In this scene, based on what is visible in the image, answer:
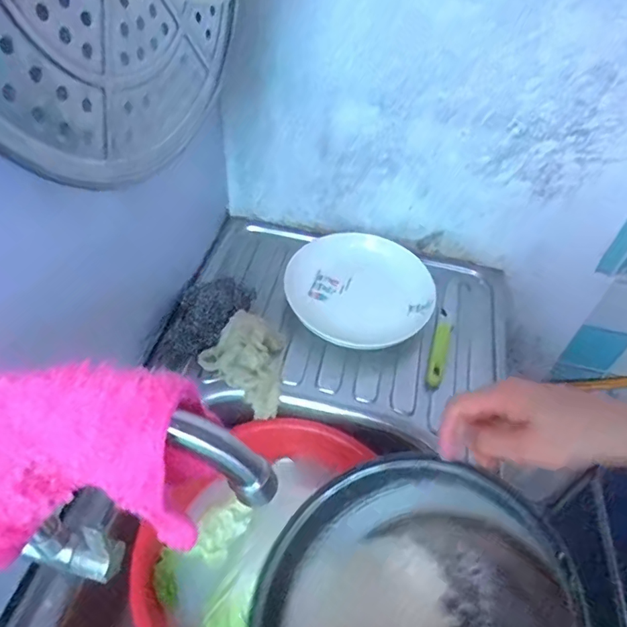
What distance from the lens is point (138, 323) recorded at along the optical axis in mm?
758

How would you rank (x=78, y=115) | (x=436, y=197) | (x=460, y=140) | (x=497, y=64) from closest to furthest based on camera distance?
1. (x=78, y=115)
2. (x=497, y=64)
3. (x=460, y=140)
4. (x=436, y=197)

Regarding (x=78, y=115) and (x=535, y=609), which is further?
(x=535, y=609)

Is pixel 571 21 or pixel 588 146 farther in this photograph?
pixel 588 146

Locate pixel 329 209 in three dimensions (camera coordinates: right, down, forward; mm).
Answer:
(24, -152, 716)

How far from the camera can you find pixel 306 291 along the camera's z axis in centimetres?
66.9

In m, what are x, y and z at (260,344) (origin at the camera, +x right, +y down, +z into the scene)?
(-0.063, 0.036, 0.575)

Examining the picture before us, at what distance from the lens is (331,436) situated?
58.4cm

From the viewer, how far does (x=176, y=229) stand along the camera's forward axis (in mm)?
749

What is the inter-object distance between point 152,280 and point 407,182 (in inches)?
16.01

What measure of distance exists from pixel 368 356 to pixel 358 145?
27.5 centimetres

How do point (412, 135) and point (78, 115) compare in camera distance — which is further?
point (412, 135)

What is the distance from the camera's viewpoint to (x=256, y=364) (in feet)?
1.858

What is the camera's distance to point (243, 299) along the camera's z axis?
63.5 cm

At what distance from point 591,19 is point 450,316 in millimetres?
357

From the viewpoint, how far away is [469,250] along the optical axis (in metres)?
0.719

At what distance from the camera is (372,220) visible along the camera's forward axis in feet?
2.356

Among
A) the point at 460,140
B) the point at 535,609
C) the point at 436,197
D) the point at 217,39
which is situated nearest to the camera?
the point at 535,609

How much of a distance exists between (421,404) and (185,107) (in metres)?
0.408

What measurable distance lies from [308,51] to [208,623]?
62.8cm

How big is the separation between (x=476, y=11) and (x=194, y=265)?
1.651 feet

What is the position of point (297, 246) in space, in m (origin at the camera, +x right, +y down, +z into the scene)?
(-0.026, -0.106, 0.771)

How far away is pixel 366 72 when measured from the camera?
57.6 cm
